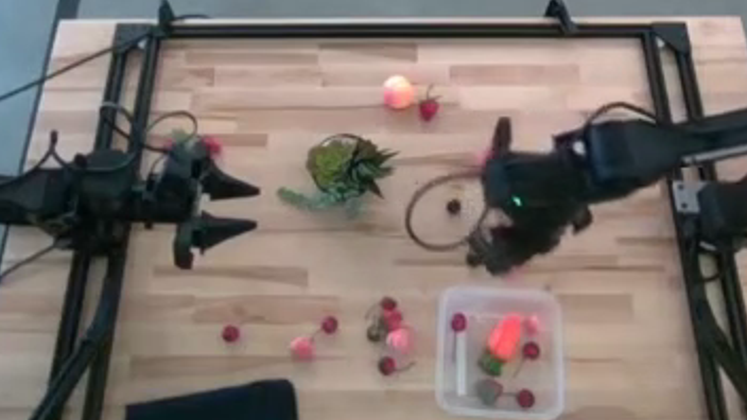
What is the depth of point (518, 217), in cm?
81.3
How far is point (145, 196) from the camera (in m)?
0.87
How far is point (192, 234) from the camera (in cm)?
83.0
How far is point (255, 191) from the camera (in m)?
0.94
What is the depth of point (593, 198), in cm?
69.5
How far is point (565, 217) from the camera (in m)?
0.77
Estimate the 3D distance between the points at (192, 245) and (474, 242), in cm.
34.0
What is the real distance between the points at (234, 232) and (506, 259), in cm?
35.8
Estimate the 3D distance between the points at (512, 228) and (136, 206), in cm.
47.6
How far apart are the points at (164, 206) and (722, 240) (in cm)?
73.9
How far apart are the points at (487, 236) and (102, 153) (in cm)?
46.6
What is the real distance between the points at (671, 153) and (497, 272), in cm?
22.9
